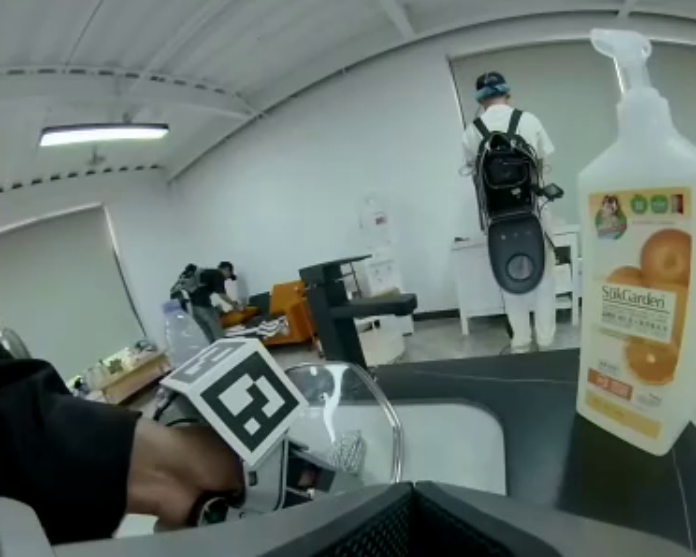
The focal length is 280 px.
Question: Find how much deeper the point at x=313, y=380 is than the point at x=586, y=268 in this image. (Unit: feet) Leave out the unit.
Answer: 0.8

Question: Compare the depth of the point at x=399, y=109 and the point at x=201, y=163. Which is farther?
Answer: point at x=201, y=163

Question: Need depth of the point at x=285, y=139 from the camera. (Unit: feet) Leave out the unit.
Answer: 10.5

Question: How far does the camera sit from the point at x=466, y=189, in feet? Leave out the unit.
Answer: 8.1

